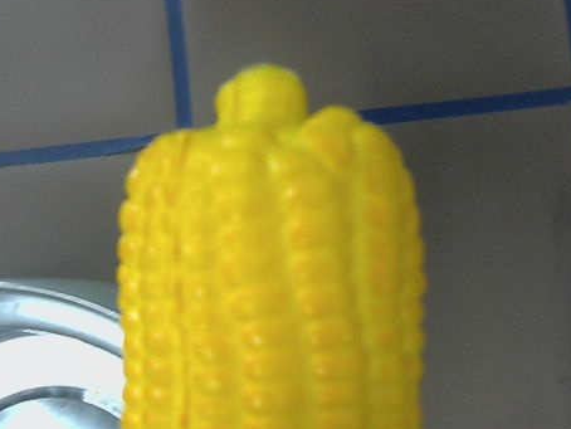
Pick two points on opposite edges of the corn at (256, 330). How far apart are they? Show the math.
Real span ≈ 5.0 cm
Opposite edges: (125, 330), (420, 330)
Span in pixels = 420 − 125 = 295 px
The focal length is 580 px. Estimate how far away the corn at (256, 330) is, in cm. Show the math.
Depth = focal length × real span / span in pixels = 580 × 5.0 / 295 = 9.8 cm
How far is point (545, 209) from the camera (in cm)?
34.7
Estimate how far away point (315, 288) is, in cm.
9.1
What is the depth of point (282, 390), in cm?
9.0
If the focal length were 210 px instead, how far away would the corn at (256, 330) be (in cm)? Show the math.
Depth = focal length × real span / span in pixels = 210 × 5.0 / 295 = 3.6 cm
